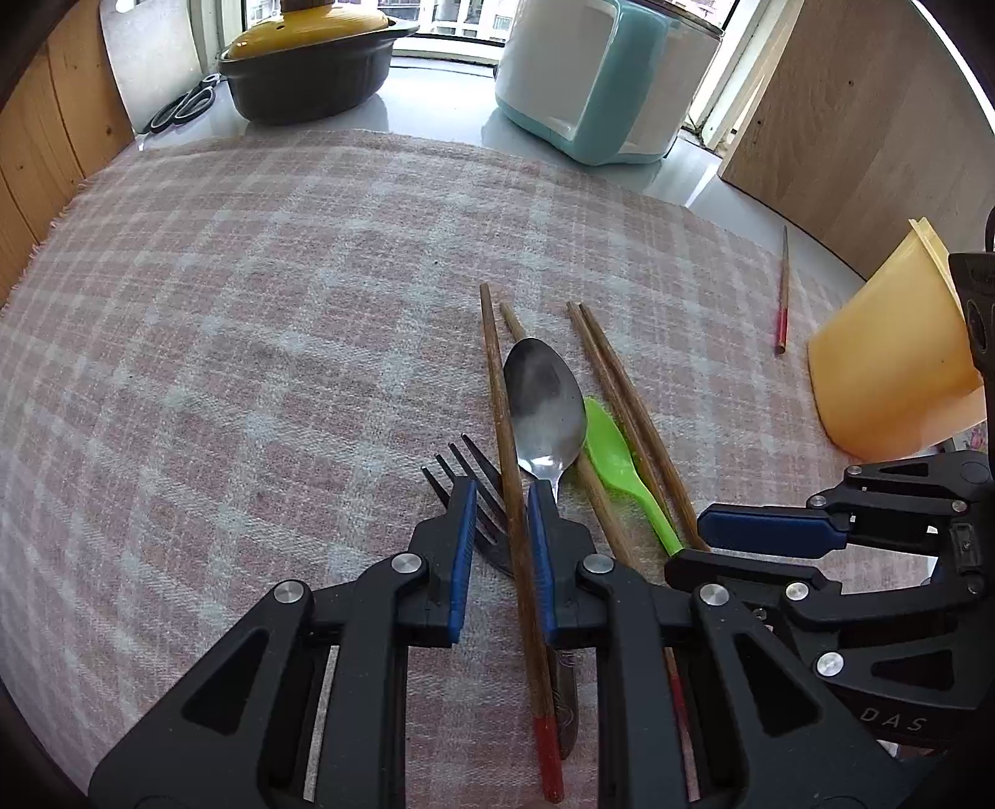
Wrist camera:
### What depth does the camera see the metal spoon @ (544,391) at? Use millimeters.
145 millimeters

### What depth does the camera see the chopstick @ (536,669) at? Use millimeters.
110 millimeters

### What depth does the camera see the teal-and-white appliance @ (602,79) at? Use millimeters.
161 millimeters

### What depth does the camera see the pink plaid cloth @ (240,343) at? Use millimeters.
142 millimeters

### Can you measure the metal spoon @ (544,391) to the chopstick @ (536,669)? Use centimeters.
10.5 centimeters

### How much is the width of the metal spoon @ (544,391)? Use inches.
1.1 inches

